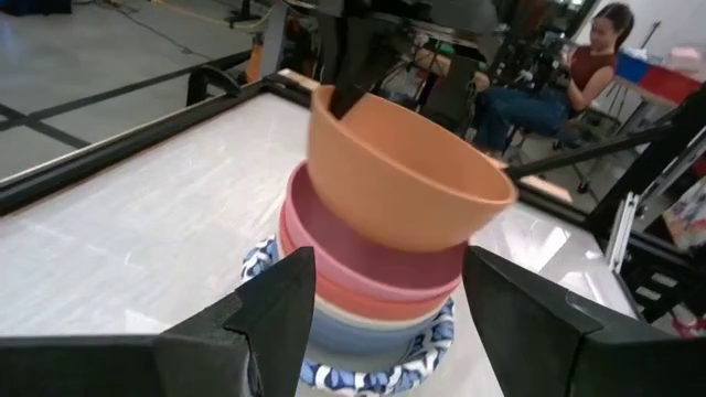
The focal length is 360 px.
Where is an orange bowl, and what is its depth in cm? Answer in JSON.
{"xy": [415, 189], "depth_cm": 17.9}
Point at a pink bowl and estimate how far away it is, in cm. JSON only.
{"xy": [391, 275], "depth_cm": 21.8}
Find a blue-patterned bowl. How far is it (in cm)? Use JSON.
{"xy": [324, 374], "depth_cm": 23.6}
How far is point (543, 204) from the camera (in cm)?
70.7
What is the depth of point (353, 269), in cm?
21.5
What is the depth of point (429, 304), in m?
0.236
